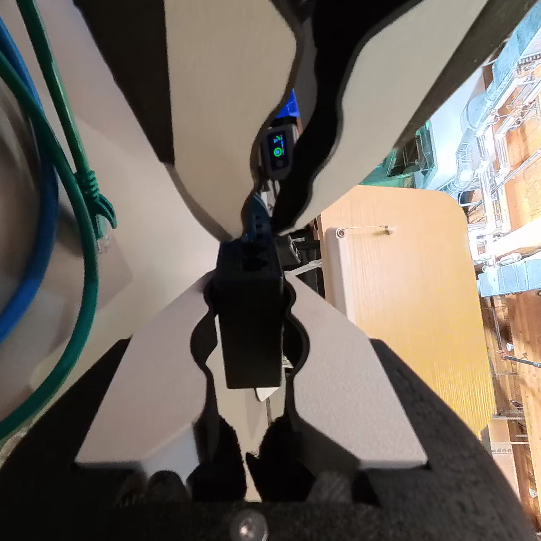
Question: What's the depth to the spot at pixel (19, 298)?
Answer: 119 millimetres

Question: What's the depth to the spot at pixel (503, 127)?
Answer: 4471 millimetres

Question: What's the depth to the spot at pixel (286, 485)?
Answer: 113 millimetres

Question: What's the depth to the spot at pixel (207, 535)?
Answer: 44 millimetres

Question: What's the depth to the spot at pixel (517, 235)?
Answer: 4011 millimetres

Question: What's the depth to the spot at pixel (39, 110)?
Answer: 136 millimetres

